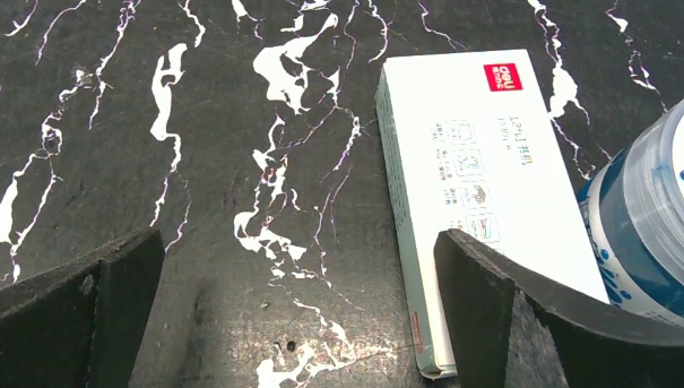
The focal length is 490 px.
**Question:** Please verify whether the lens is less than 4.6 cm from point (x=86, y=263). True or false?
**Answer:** False.

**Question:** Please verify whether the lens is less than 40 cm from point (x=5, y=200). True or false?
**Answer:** True.

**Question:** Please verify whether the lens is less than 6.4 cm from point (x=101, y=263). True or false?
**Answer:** False.

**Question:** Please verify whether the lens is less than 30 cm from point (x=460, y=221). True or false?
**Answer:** True.

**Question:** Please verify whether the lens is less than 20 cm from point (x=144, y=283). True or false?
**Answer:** True.

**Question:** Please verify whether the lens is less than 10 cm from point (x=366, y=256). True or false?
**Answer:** False.

